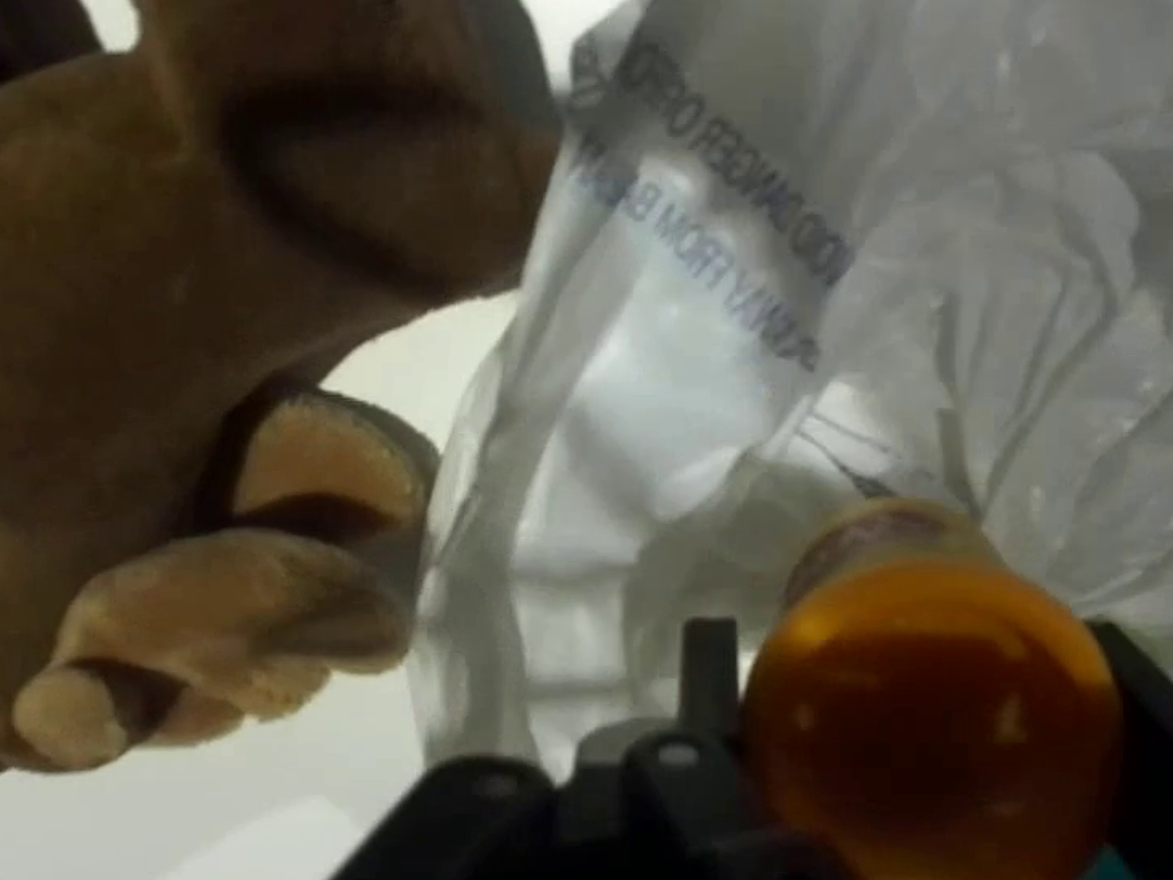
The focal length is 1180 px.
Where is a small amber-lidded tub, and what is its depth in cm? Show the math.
Location: (935, 750)
Opposite edges: (800, 602), (1089, 863)
Span in the image = sqrt((1089 - 800)^2 + (863 - 602)^2) = 389 px
Physical span ≈ 4.7 cm
Depth = focal length * physical span / span in the image = 1180 * 4.7 / 389 = 14.3 cm
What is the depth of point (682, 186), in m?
0.152
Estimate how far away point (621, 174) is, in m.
0.152
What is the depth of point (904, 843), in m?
0.145
